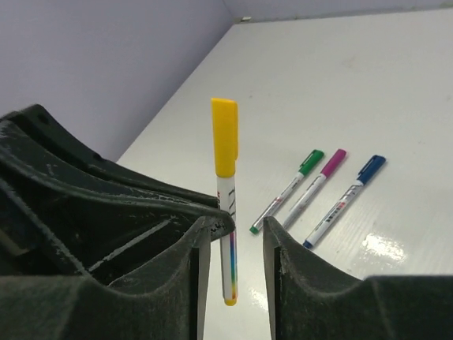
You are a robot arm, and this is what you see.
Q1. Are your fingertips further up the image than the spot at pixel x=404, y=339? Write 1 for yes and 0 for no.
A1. 1.

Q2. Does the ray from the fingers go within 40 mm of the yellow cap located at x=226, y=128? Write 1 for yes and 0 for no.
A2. 1

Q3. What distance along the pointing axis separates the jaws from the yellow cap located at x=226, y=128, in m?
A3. About 0.039 m.

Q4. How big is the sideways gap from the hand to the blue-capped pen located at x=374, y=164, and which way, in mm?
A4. 159 mm right.

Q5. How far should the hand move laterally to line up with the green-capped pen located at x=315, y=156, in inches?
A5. 4.0 in right.

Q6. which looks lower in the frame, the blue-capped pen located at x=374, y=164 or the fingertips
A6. The fingertips.

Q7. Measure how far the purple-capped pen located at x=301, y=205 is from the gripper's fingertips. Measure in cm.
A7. About 24.3 cm.

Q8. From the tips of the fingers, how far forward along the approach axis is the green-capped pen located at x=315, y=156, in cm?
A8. About 20.9 cm.

